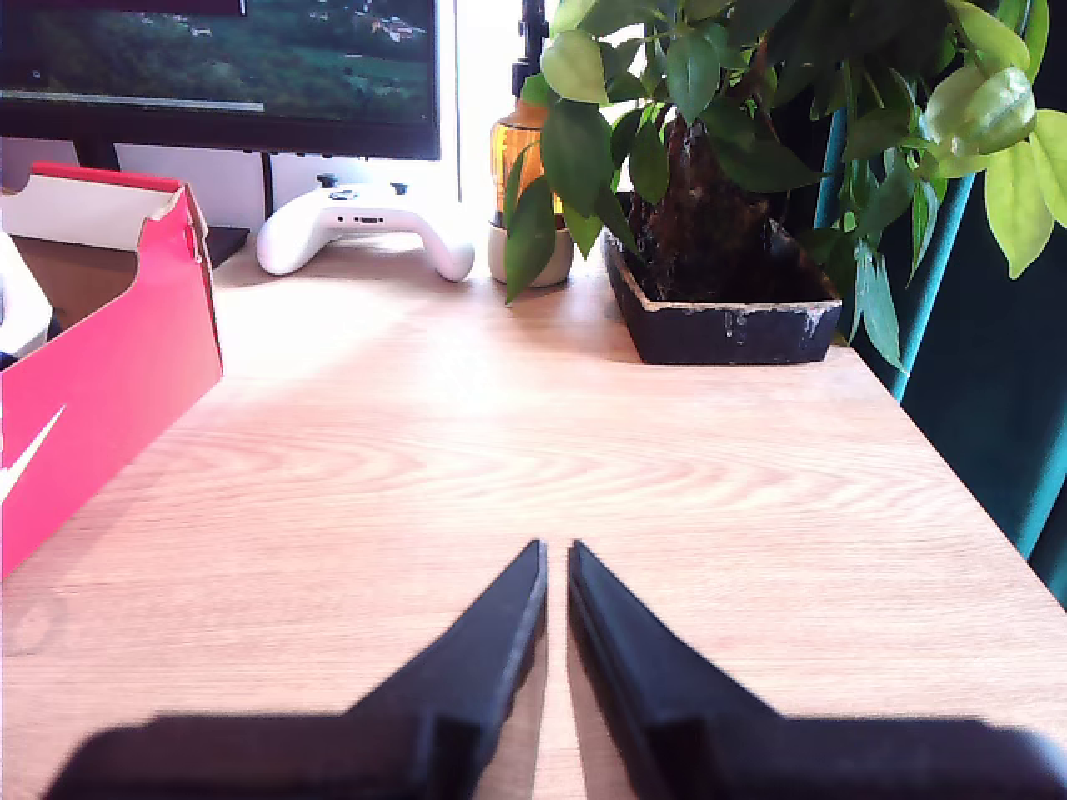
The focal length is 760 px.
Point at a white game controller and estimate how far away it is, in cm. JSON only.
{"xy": [330, 212], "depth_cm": 56.4}
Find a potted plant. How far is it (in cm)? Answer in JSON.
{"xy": [927, 79], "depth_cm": 39.4}
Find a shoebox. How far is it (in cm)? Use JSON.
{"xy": [109, 242], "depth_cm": 39.0}
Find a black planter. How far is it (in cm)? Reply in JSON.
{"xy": [669, 332], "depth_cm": 45.0}
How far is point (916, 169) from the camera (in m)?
0.410
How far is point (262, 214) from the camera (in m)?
0.632
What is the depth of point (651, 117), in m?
0.438
